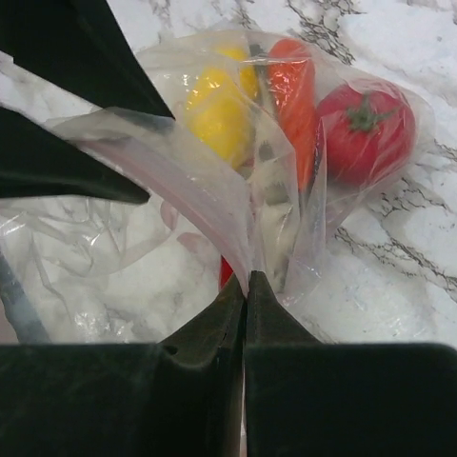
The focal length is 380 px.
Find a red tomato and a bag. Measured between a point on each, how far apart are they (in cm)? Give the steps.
Red tomato: pixel (369, 126), depth ≈ 25.5 cm
Bag: pixel (283, 135), depth ≈ 26.1 cm
Gap across the image ≈ 5.9 cm
Depth gap = 26.1 - 25.5 = 0.6 cm
Straight-line distance = sqrt(gap across the image^2 + depth gap^2) = sqrt(5.9^2 + 0.6^2) = 5.9 cm
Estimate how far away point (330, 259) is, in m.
0.319
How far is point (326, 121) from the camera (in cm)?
26.2
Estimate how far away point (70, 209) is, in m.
0.364
